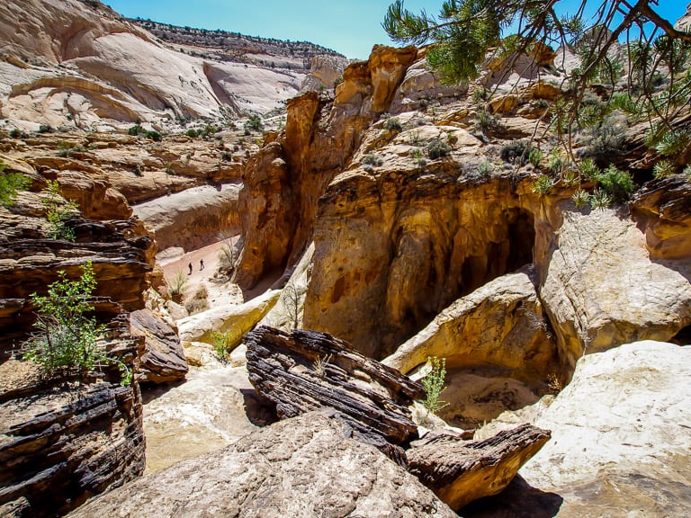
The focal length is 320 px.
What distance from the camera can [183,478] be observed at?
2042mm

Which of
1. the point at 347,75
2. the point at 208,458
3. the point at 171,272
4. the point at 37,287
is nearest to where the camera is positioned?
the point at 208,458

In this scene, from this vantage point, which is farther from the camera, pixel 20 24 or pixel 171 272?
pixel 20 24

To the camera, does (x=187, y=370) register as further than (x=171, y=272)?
No

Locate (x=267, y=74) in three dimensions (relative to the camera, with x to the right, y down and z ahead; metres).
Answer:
(-15.56, -37.25, 66.02)

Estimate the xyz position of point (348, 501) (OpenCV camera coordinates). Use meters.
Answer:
(0.02, 1.39, 1.86)

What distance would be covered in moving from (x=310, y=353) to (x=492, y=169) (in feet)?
26.7

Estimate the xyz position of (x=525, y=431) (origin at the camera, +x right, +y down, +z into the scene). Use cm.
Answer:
(216, 206, 380)

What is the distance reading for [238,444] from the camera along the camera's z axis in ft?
7.85

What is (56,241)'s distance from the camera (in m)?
4.73

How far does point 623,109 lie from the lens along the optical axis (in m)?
3.81

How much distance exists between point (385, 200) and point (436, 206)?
5.77ft

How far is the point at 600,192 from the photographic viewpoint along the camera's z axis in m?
6.54

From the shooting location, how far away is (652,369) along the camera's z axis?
4.68 meters

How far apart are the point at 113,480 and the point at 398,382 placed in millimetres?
3700

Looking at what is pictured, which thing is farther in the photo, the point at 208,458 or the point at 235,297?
the point at 235,297

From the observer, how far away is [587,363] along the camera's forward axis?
18.3 feet

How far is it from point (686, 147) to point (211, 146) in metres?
34.0

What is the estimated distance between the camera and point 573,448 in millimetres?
4147

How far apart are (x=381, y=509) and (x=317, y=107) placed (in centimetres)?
2059

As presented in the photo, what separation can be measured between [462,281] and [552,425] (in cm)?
594

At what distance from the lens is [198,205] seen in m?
26.9

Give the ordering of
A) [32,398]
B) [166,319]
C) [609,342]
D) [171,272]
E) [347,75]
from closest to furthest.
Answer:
1. [32,398]
2. [609,342]
3. [166,319]
4. [347,75]
5. [171,272]
